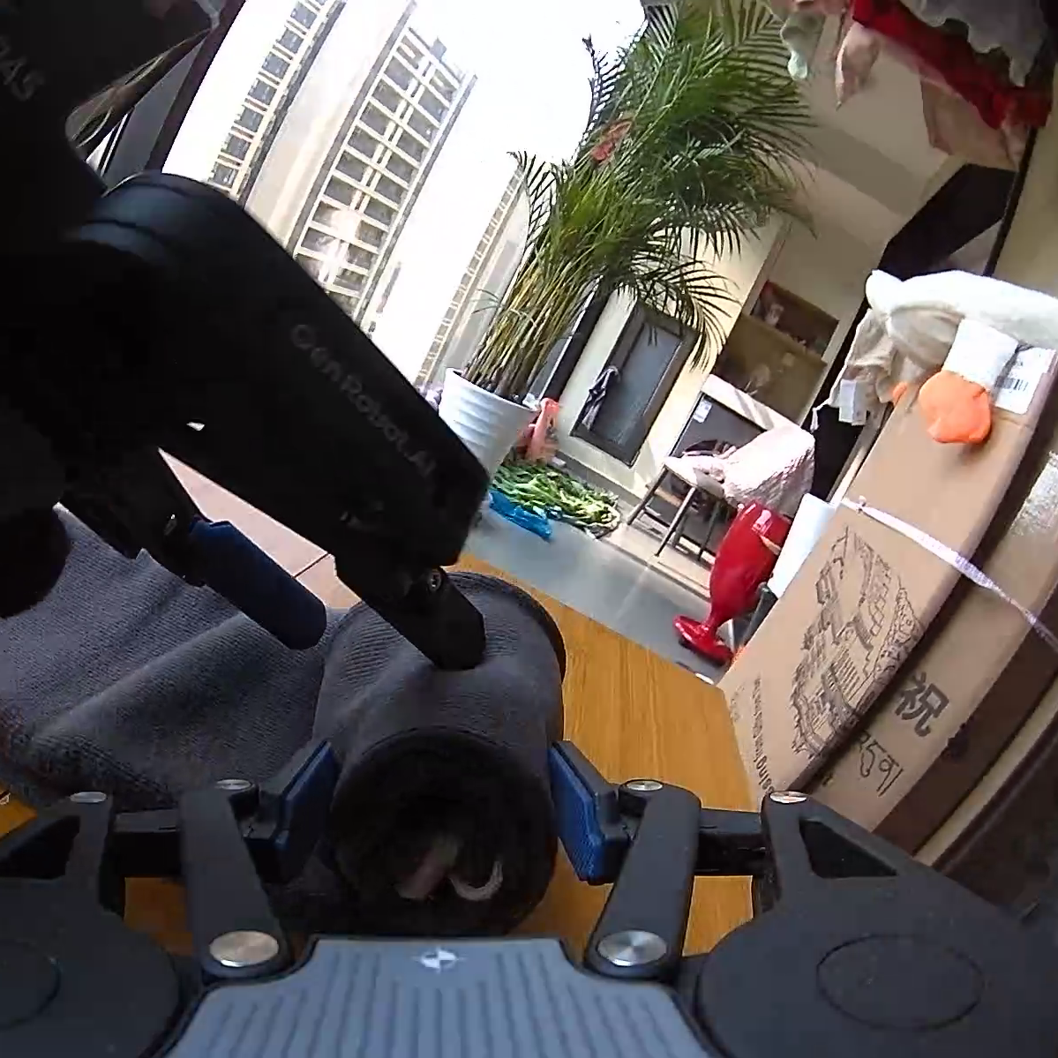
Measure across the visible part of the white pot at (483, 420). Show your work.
Actual size ≈ 26.2 cm
Edge pixels: (442, 397), (513, 444)
Size in the image = √((513 - 442)² + (444 - 397)²) = 85 px
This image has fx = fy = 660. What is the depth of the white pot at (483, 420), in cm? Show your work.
Depth = focal length · actual size / size in the image = 660 · 26.2 / 85 = 203.4 cm
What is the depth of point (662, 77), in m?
1.511
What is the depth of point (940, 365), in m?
0.499
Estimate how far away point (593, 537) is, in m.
2.728
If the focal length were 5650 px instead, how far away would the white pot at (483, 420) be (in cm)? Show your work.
Depth = focal length · actual size / size in the image = 5650 · 26.2 / 85 = 1741.5 cm
